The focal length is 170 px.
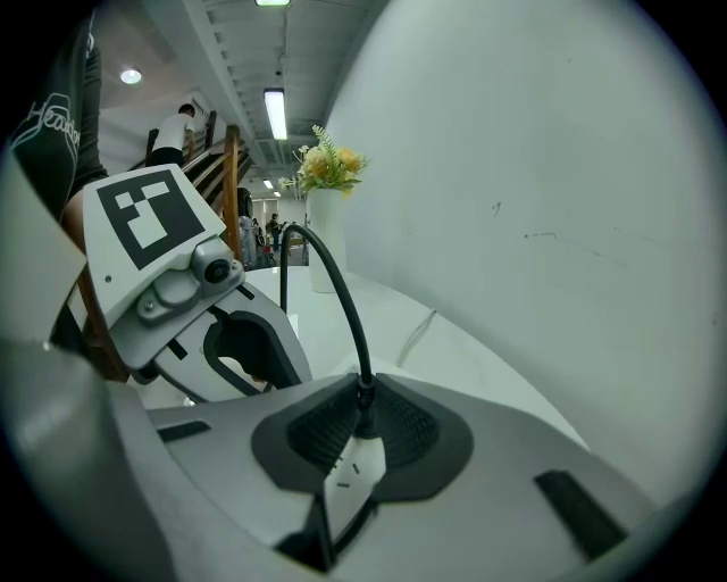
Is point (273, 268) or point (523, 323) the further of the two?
point (273, 268)

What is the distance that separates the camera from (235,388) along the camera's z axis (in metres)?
0.085

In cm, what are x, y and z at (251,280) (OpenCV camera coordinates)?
(-36.8, -3.7, 49.5)

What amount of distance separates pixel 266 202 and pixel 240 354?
4080 millimetres

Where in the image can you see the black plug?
(365, 412)

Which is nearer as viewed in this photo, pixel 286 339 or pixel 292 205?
pixel 286 339

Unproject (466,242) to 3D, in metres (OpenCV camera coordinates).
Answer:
(0.185, -0.090, 0.280)

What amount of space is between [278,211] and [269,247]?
2.563 ft

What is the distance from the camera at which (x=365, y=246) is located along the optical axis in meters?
0.744

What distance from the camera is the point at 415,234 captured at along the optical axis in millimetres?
420

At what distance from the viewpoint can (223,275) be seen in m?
0.104

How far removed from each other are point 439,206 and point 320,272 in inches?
12.12

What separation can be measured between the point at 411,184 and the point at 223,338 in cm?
49.4

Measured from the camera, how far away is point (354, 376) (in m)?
0.105

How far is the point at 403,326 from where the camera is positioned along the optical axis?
0.972ft

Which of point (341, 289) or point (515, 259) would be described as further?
point (515, 259)

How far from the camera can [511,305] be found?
209mm

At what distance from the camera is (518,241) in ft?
0.625
